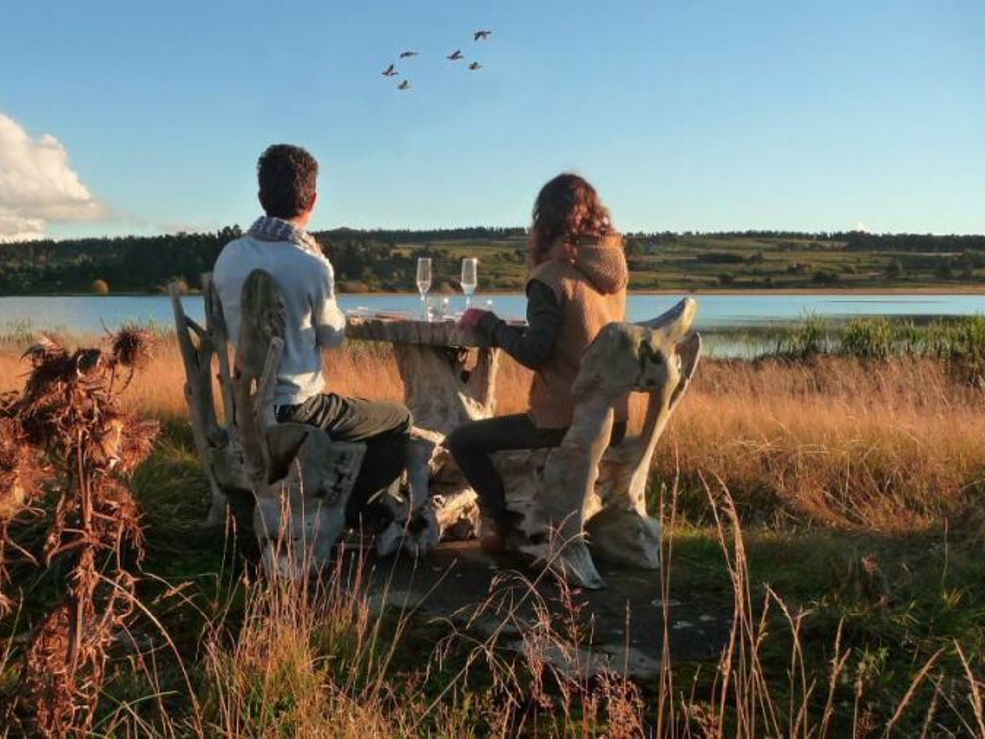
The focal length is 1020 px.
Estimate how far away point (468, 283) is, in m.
5.723
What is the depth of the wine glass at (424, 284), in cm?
576.6
